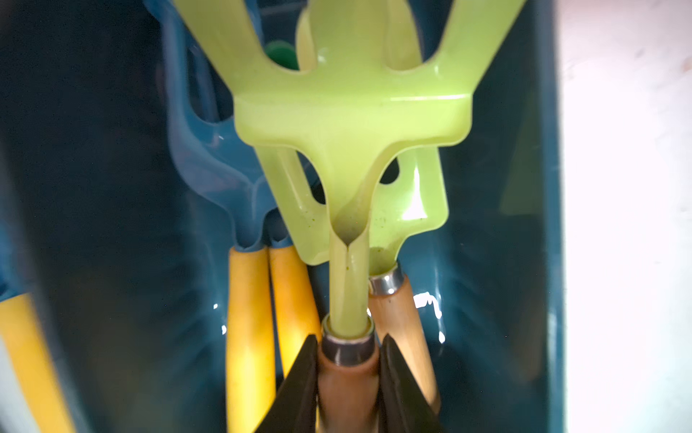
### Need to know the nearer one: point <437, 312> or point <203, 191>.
point <203, 191>

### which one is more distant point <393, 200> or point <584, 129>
point <584, 129>

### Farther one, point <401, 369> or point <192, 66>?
point <192, 66>

